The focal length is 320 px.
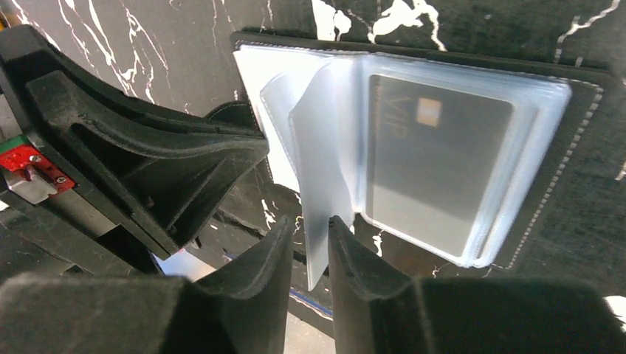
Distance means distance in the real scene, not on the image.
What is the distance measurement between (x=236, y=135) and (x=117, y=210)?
76 millimetres

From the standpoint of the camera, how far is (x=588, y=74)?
0.322 ft

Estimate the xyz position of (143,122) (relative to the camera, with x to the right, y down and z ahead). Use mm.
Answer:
(-74, -26, 139)

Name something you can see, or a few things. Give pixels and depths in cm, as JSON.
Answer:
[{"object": "dark card", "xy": [435, 162], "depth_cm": 13.4}]

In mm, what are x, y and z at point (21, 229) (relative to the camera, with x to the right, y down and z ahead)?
(-90, 15, 98)

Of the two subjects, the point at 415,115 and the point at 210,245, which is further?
the point at 210,245

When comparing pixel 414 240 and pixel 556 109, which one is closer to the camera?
pixel 556 109

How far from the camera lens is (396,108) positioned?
0.130 m

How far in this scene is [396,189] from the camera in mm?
157

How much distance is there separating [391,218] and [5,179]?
0.153 meters

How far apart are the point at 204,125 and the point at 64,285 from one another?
0.462 feet

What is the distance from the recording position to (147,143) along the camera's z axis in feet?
0.391

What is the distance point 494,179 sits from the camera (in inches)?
4.92

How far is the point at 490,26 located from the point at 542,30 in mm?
15

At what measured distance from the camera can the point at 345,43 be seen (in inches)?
5.37

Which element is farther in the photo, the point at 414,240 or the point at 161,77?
the point at 161,77

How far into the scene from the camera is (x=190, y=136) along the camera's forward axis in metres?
0.151

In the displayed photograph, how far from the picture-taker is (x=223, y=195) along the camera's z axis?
186 millimetres
